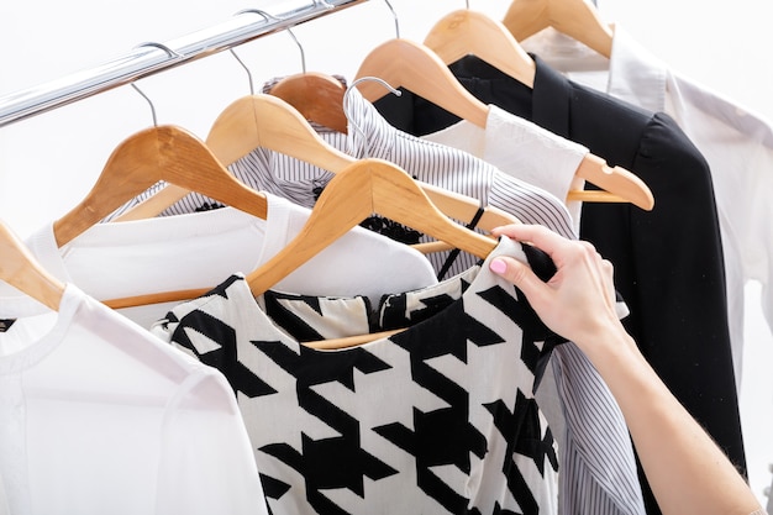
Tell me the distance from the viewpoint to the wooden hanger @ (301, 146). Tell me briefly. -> From where the picture was taken, the wooden hanger @ (301, 146) is about 161 centimetres away.
